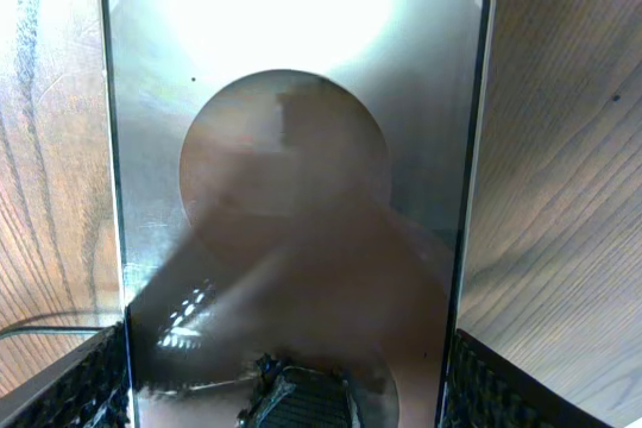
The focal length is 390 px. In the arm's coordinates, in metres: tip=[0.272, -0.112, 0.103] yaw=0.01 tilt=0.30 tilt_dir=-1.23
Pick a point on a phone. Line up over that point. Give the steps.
Phone: at (241, 269)
Spot straight below the gripper: (290, 350)
Error right in the picture: about -0.010 m
Error up in the picture: about 0.023 m
Picture right, in the arm's axes = (cos(yaw), sin(yaw)) = (cos(0.01), sin(0.01)) = (1.000, 0.010)
Picture up, in the arm's axes = (-sin(yaw), cos(yaw)) = (-0.010, 1.000)
Move = error right * picture right + error up * picture up = -0.010 * (1.000, 0.010) + 0.023 * (-0.010, 1.000) = (-0.010, 0.023) m
New position = tip + move = (0.272, -0.112) + (-0.010, 0.023) = (0.262, -0.089) m
Distance to move = sqrt((-0.010)^2 + 0.023^2) = 0.025 m
Lined up before the move (within 0.02 m)? 0.025 >= 0.02, so no
